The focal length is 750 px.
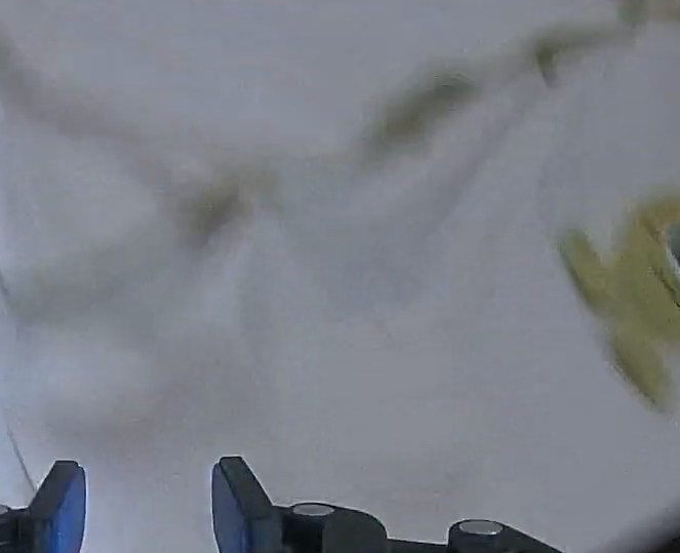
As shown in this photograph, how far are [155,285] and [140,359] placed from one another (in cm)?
4.1

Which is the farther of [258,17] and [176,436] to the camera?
[258,17]

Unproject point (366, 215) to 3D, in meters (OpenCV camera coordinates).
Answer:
(0.015, -0.033, 0.426)

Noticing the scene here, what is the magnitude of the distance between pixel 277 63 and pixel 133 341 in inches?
7.56

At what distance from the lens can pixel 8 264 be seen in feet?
1.28

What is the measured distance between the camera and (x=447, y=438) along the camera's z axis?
1.251 feet

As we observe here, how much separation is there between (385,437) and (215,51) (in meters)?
0.25

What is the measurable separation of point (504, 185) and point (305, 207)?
0.12 metres

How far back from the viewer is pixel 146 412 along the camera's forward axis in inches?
14.62

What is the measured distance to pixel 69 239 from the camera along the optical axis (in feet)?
1.32

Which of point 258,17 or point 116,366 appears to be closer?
point 116,366

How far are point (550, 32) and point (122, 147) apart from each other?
0.28 metres

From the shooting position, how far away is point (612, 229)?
1.401 feet

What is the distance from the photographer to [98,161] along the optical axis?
42.3cm

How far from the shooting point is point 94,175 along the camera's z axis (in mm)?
420

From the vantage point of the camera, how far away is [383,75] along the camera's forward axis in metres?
0.46

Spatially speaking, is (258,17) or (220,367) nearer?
(220,367)

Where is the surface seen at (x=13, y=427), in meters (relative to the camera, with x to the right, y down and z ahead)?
(-0.160, 0.075, 0.356)

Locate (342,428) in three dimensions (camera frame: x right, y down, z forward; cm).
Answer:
(0.2, 7.5, 38.2)

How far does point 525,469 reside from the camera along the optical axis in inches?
14.78

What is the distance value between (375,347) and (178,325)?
10.2 cm
